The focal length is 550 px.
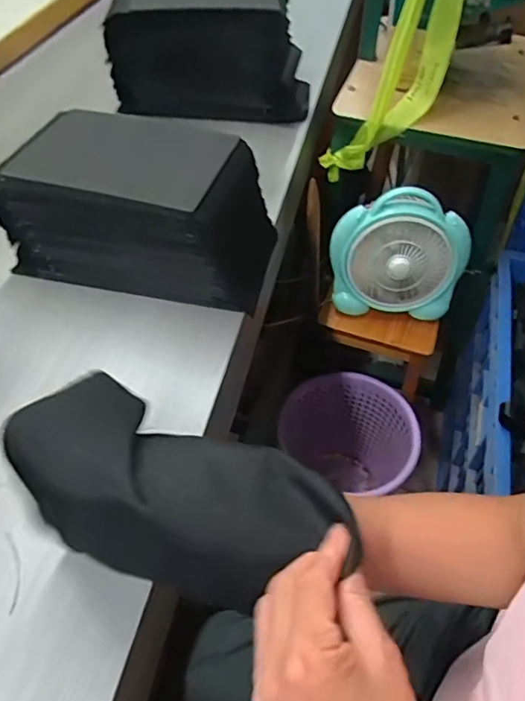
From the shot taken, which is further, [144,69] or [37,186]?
[144,69]

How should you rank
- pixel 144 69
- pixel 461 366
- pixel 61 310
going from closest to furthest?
pixel 61 310, pixel 144 69, pixel 461 366

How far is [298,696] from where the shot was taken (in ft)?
0.83

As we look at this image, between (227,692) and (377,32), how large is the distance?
1.17 metres

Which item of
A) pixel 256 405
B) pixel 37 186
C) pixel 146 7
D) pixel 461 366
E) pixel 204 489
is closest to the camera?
pixel 204 489

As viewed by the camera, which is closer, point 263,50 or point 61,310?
point 61,310

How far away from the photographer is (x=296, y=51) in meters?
0.91

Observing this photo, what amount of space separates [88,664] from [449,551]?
287 mm

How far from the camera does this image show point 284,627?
276 mm

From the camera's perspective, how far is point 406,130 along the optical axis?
89.1cm

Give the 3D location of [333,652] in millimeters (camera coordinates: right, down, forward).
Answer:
(34, 143, 265)

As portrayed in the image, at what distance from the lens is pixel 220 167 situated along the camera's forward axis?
605mm

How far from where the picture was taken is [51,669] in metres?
0.44

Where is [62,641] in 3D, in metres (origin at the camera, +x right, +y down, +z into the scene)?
(-0.154, 0.225, 0.444)

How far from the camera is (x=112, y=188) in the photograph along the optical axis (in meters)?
0.56

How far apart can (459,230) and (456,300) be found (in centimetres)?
51.6

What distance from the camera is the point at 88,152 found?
579 mm

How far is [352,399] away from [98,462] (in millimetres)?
819

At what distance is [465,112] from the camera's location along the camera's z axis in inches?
36.11

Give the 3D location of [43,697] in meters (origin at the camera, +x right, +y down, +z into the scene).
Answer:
(-0.162, 0.258, 0.428)

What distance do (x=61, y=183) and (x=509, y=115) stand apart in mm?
759

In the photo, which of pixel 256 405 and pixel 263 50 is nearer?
pixel 263 50

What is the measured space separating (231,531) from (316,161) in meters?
0.79
